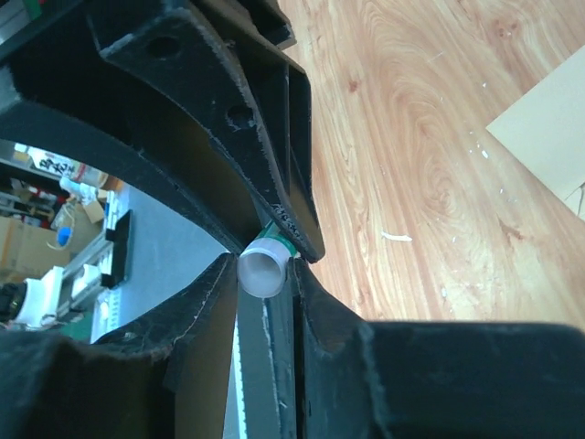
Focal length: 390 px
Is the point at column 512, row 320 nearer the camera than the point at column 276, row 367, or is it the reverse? the point at column 512, row 320
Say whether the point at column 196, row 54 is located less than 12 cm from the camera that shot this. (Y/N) Y
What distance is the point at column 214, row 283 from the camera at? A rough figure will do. 11 cm
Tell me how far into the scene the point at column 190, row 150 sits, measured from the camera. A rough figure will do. 14 cm
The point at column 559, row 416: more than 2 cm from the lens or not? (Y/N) Y
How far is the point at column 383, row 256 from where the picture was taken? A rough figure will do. 39 cm
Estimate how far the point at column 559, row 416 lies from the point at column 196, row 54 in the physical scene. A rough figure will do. 9 cm
